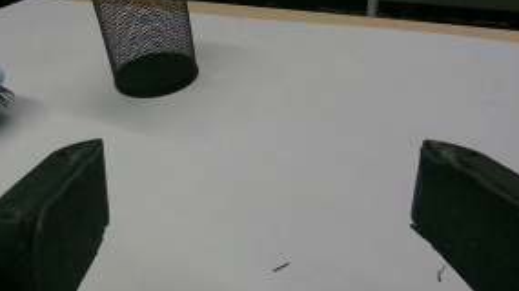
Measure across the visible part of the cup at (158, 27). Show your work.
True size ≈ 7.5 cm
Endpoints: (103, 35), (190, 24)
Size in the image = √((190 - 103)² + (35 - 24)²) = 88 px
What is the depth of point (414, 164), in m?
0.258
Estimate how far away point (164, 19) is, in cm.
32.7
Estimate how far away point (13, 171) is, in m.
0.291
